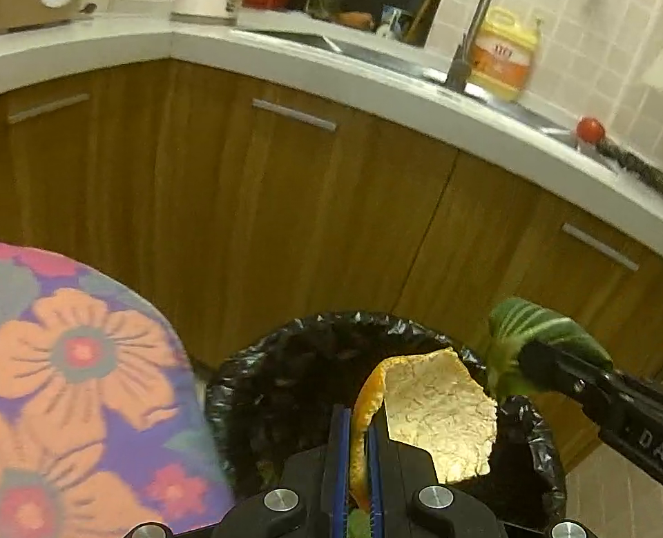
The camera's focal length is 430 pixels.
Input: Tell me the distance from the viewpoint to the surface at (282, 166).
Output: 67 cm
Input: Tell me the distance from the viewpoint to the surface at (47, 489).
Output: 13 cm
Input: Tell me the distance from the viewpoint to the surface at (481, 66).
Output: 89 cm
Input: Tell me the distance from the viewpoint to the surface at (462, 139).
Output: 54 cm
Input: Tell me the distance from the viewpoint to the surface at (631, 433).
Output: 12 cm
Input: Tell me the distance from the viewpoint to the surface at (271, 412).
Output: 33 cm
